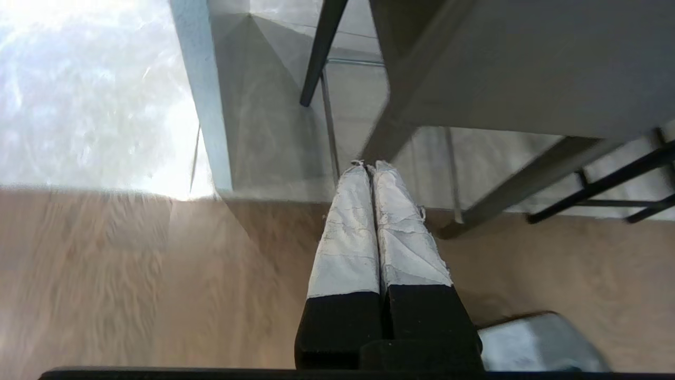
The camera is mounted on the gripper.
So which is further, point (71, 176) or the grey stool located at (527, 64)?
Point (71, 176).
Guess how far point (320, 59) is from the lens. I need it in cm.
About 80.4 cm.
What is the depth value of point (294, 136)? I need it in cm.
About 93.3 cm.
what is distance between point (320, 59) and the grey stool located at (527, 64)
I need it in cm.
About 57.0 cm.
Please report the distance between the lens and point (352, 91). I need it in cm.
About 103.4 cm.
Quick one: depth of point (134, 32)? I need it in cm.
About 92.8 cm.
